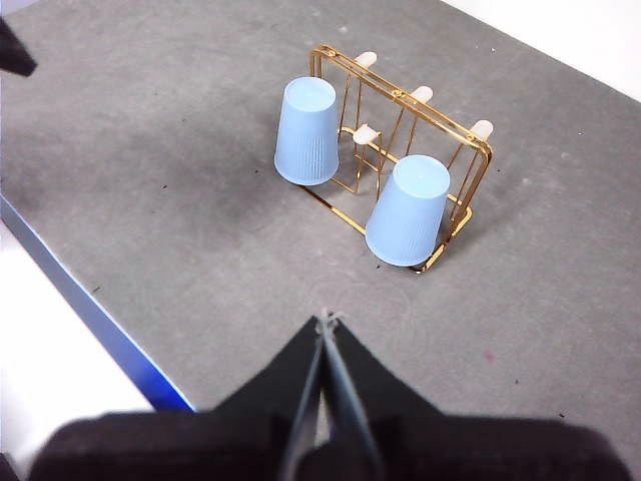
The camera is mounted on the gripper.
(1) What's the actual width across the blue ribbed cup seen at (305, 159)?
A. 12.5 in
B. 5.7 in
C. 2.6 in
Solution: C. 2.6 in
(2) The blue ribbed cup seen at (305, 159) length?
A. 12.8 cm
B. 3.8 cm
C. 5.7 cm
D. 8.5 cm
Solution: A. 12.8 cm
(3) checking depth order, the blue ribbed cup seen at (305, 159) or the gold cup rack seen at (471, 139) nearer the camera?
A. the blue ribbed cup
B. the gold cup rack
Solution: B. the gold cup rack
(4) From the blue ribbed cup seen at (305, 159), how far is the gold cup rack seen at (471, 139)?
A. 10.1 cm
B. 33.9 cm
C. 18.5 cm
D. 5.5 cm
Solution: C. 18.5 cm
